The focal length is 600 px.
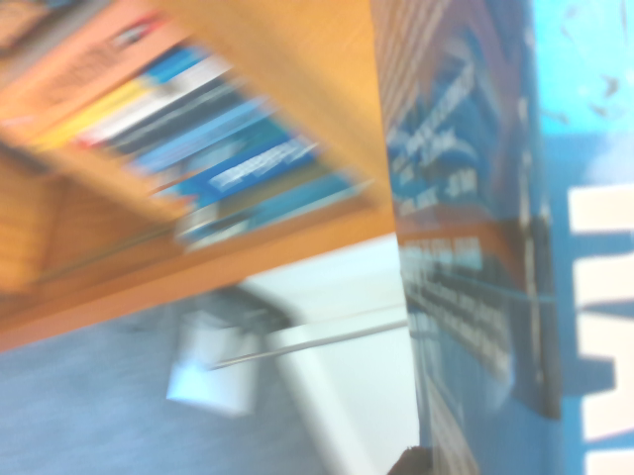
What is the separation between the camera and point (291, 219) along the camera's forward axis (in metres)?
0.414

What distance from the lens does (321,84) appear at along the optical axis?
263 millimetres

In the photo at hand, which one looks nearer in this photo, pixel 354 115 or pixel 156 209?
pixel 354 115

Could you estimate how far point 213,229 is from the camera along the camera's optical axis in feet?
1.484

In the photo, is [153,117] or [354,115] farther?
[153,117]

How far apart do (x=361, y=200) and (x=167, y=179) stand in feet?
0.492

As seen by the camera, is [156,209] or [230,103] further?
[156,209]

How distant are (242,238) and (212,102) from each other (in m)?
0.111

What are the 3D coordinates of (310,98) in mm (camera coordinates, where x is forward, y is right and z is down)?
(265, -4, -59)

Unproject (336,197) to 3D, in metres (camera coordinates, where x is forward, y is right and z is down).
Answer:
(0.389, 0.011, -0.022)

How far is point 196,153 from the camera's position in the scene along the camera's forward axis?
0.407 metres

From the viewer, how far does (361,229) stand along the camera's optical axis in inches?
14.96

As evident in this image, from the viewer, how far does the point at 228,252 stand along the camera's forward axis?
433 millimetres

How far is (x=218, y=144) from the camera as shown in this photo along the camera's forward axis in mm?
398

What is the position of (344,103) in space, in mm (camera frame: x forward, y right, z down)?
(269, 11, -57)

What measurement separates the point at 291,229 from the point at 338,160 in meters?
0.119

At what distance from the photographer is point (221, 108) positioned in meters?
0.369

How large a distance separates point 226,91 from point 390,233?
0.435 ft

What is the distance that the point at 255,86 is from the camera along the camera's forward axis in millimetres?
262

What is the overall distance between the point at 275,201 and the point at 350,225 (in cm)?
6.5

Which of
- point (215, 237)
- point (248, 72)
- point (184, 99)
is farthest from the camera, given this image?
point (215, 237)

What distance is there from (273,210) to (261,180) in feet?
0.074

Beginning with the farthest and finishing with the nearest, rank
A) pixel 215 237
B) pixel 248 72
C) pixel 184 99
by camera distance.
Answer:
pixel 215 237 → pixel 184 99 → pixel 248 72
